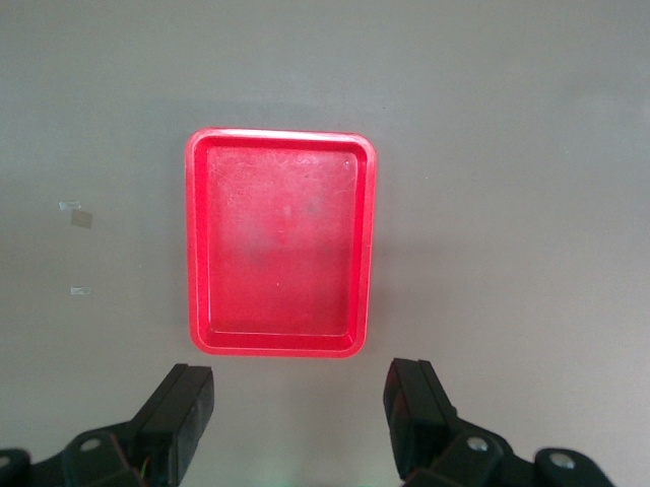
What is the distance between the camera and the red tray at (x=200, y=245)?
Approximately 57.2cm.

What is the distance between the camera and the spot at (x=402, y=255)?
Approximately 60.0cm.

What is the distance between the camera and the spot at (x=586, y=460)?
Approximately 13.5cm.

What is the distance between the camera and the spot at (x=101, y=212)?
Approximately 57.6cm.

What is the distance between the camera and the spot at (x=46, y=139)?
Approximately 55.5cm.

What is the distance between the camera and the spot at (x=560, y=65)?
Approximately 55.3cm.

